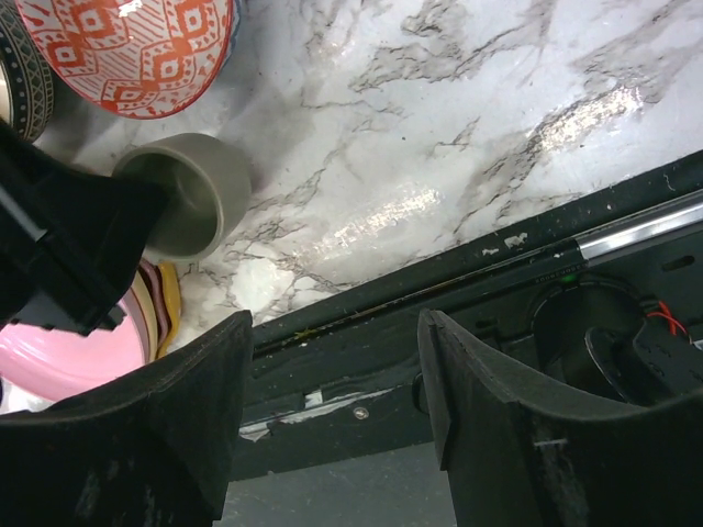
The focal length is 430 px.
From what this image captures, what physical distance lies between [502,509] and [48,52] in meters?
0.281

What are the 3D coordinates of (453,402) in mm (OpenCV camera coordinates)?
(26, 36, 114)

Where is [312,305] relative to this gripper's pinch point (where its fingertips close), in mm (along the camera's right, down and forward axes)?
(-26, 10, 175)

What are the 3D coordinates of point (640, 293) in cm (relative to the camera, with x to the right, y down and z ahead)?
(16.9, 1.6, 25.2)

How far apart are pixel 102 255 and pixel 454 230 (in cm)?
19.4

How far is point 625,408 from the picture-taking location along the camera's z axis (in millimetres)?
67

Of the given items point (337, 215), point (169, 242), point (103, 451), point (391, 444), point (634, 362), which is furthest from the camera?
point (391, 444)

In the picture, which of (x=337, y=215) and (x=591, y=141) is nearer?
(x=591, y=141)

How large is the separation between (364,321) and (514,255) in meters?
0.116

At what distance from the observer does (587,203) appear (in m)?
0.246

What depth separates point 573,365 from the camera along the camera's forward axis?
0.542 feet

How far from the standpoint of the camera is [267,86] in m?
0.258

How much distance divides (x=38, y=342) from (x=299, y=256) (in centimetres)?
23.2

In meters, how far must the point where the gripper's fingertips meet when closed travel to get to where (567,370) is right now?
0.093

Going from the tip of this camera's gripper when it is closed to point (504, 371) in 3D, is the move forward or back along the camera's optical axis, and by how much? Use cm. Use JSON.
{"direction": "back", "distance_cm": 5.8}

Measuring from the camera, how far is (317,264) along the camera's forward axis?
30.5 cm

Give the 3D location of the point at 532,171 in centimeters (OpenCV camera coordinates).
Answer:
(10.1, -5.4, 24.4)

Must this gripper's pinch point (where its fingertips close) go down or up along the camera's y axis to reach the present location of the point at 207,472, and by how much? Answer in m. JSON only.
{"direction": "down", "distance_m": 0.032}

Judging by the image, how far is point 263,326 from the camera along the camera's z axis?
345 mm

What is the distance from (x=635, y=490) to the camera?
44 mm

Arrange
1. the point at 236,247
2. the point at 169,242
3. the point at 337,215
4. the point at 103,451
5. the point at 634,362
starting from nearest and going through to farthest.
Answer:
the point at 103,451 < the point at 634,362 < the point at 169,242 < the point at 337,215 < the point at 236,247

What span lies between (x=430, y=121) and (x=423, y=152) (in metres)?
0.018

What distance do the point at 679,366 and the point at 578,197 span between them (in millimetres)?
112

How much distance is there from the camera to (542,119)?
0.758 ft

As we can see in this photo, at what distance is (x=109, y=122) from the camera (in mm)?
294
